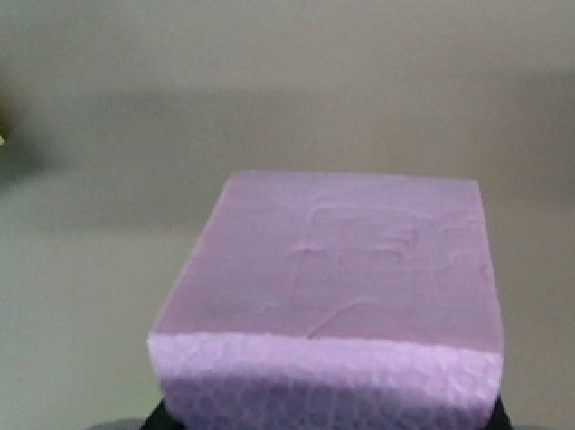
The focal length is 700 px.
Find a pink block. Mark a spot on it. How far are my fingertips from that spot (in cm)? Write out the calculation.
Where the fingertips would meet: pixel (339, 409), depth ~ 16.4 cm
Pink block: pixel (328, 335), depth ~ 11.5 cm
Forward = object depth - fingertip depth = 11.5 - 16.4 = -4.9 cm
Right of the fingertips ~ 0.1 cm
Down from the fingertips ~ -3.1 cm
Straight-line distance = sqrt(forward**2 + right**2 + down**2) = sqrt((-4.9)**2 + 0.1**2 + (-3.1)**2) = 5.8 cm
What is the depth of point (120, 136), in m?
0.332
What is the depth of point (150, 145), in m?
0.334
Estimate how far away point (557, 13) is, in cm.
29.3
